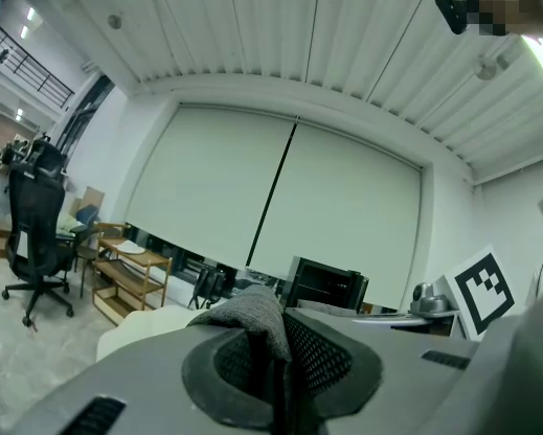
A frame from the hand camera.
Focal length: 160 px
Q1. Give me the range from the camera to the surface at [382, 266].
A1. 1.35 metres

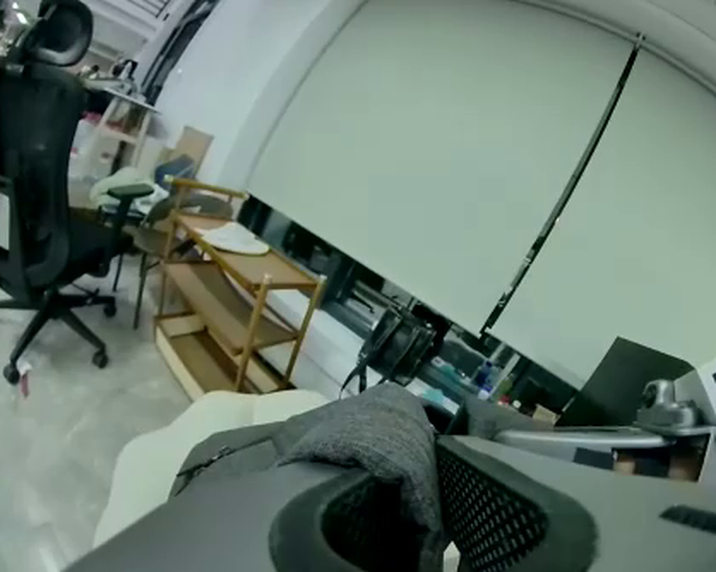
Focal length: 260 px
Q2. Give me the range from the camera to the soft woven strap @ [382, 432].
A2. 0.09 metres

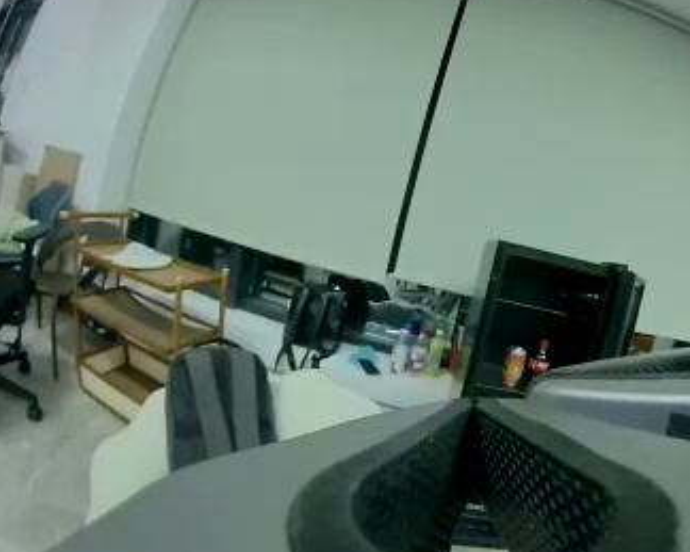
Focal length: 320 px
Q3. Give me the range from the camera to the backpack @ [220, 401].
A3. 0.87 metres

